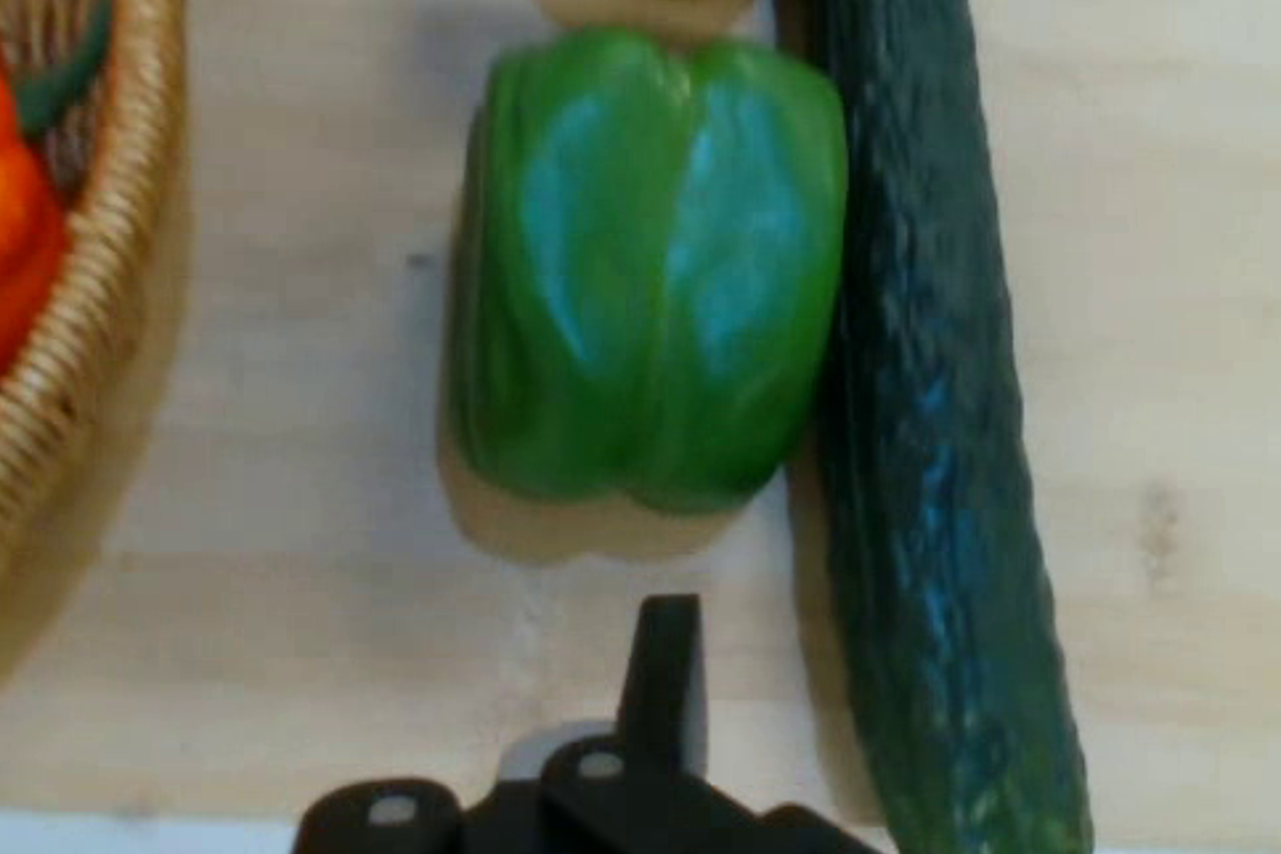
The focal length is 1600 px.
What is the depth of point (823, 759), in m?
0.30
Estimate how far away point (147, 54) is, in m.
0.25
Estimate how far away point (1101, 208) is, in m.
0.34
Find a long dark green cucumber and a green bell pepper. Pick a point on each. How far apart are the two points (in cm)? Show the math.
Long dark green cucumber: at (940, 574), depth ≈ 26.9 cm
Green bell pepper: at (656, 194), depth ≈ 26.1 cm
Difference in the image plane ≈ 7.9 cm
Depth difference = 26.9 - 26.1 = 0.8 cm
Total distance = √(difference in the image plane² + depth difference²) = √(7.9² + 0.8²) = 7.9 cm
